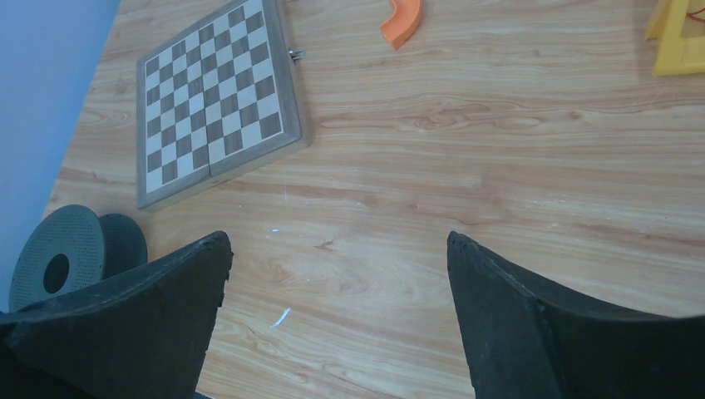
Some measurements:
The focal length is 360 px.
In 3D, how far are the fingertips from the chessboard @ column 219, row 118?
Around 41.8 centimetres

